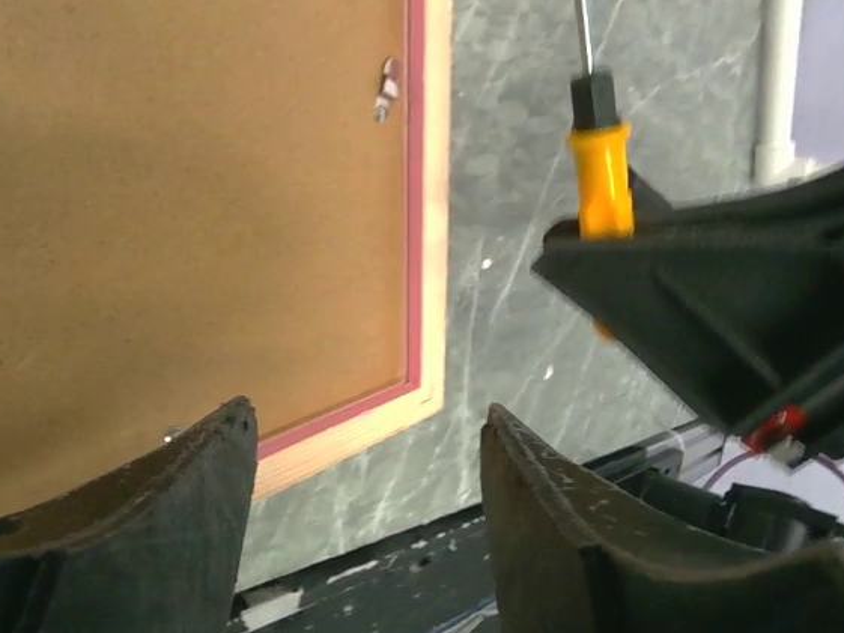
my fingertips and the yellow tool handle, less than 0.15 meters apart?
yes
